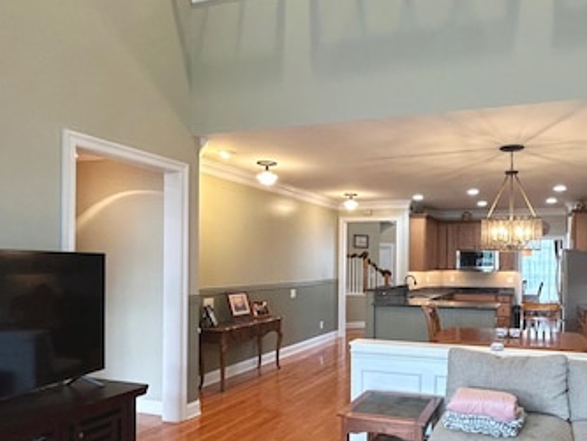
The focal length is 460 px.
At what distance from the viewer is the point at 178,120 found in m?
4.45

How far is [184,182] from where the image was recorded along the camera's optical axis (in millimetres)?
4438

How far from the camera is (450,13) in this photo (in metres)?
3.37

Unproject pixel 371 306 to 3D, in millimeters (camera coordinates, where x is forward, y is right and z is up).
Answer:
(5245, 926, -999)

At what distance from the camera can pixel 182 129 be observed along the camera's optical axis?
448 centimetres

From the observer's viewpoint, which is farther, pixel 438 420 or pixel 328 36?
pixel 328 36

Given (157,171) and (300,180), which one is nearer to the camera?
(157,171)

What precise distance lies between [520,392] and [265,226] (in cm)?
442

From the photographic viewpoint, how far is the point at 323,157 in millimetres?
5014

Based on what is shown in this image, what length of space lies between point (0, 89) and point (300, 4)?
7.06 ft

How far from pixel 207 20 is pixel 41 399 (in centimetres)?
328

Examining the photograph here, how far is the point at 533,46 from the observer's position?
3048mm

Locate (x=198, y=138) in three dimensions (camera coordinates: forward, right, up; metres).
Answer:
(4.60, -0.79, 0.72)

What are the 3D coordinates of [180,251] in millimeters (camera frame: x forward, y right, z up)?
(4393, -930, -297)

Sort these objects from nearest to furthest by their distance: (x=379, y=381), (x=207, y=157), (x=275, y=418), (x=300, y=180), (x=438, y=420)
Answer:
(x=438, y=420) < (x=379, y=381) < (x=275, y=418) < (x=207, y=157) < (x=300, y=180)

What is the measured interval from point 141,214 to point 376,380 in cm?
266

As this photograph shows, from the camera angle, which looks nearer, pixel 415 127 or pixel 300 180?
pixel 415 127

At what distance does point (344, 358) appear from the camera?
21.6 feet

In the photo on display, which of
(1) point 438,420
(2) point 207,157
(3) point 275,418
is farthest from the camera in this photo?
(2) point 207,157

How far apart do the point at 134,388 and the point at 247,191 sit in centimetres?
334

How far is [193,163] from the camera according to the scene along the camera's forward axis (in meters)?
4.57

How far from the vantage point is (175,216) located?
14.4 feet

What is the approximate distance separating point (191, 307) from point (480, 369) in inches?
108
